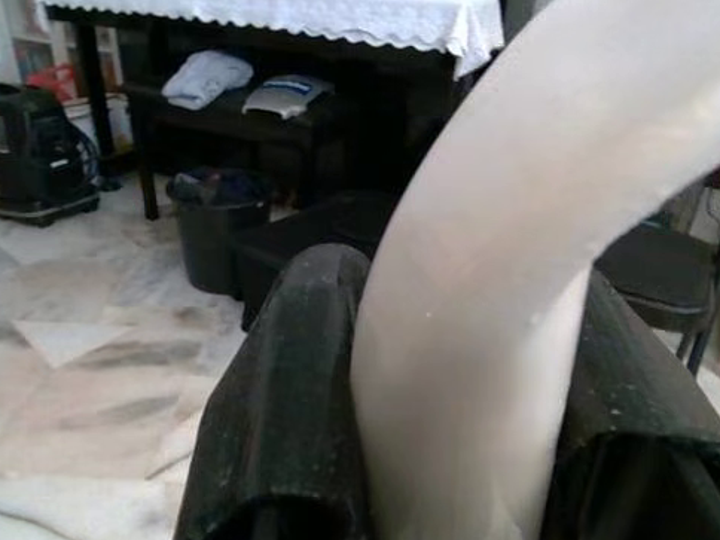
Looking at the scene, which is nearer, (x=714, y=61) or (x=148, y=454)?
(x=714, y=61)

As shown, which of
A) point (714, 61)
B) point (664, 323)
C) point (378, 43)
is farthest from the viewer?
point (378, 43)

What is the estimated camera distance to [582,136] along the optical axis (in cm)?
6.2

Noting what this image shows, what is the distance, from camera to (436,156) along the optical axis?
7.3 centimetres

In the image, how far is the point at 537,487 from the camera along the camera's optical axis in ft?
0.203

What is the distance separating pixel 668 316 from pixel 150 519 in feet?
2.836

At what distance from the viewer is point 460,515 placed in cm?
6.1

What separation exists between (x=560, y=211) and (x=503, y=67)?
0.020 metres

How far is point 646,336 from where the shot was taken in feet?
0.231

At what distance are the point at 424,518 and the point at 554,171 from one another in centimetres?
3.9

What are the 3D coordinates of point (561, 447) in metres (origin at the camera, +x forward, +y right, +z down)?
(0.062, 0.021, 0.018)

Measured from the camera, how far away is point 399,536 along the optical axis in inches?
2.51

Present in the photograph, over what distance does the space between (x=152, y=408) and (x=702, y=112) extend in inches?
48.97

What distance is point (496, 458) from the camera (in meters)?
0.059

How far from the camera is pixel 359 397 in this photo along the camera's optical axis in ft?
0.204

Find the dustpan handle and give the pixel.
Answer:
[505, 298]

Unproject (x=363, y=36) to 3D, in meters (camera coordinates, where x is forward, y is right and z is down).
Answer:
(1.380, 0.009, -0.534)

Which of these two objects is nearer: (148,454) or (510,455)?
(510,455)
